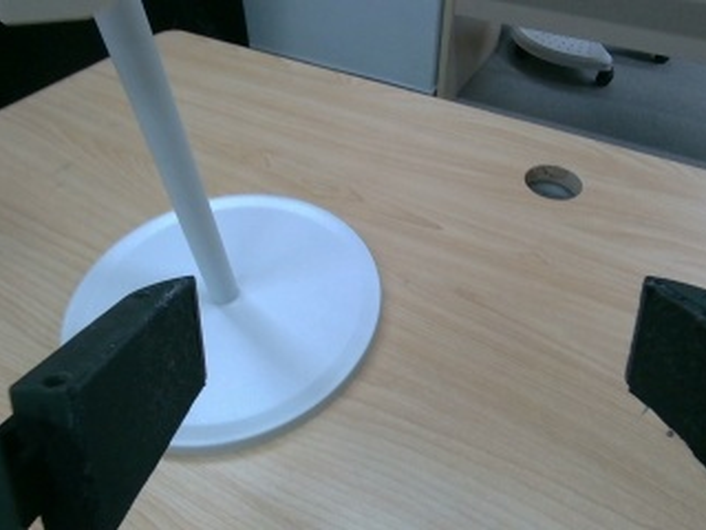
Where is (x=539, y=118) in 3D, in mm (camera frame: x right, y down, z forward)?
(618, -486, 1556)

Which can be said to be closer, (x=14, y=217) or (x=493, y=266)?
(x=493, y=266)

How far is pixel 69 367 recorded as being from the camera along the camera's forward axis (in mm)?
65

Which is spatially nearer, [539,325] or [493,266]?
[539,325]

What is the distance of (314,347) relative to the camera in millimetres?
298

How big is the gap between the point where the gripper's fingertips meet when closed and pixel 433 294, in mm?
227

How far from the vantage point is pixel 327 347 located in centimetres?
29.7

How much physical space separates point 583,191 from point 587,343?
0.161 m

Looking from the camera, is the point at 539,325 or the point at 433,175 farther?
the point at 433,175

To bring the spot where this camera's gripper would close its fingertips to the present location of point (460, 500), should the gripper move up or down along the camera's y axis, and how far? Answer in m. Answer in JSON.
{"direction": "down", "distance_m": 0.114}

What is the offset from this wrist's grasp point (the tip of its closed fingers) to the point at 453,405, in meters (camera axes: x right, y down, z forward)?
(0.045, 0.076, 0.166)

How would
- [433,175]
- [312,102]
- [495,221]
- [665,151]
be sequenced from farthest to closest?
[665,151], [312,102], [433,175], [495,221]

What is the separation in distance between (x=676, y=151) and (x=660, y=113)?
8.56 inches

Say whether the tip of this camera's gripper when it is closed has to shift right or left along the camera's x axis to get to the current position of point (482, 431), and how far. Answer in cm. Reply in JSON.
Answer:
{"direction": "right", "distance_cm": 5.9}

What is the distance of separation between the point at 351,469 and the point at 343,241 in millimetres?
161

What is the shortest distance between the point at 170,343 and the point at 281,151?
0.397 meters

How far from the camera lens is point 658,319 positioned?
3.29 inches

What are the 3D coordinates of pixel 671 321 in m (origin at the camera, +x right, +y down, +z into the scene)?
(0.055, 0.010, 0.080)

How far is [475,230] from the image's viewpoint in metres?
0.377

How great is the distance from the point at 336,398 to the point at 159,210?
8.99 inches

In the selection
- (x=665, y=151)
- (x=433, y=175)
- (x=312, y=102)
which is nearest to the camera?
(x=433, y=175)

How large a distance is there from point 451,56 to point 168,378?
1.583 metres

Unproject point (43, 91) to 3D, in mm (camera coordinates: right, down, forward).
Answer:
(-348, -195, 552)

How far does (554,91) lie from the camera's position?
5.455 ft

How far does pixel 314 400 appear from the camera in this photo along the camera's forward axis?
0.273 meters

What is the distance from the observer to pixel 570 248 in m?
0.360

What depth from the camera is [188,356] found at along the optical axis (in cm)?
8.9
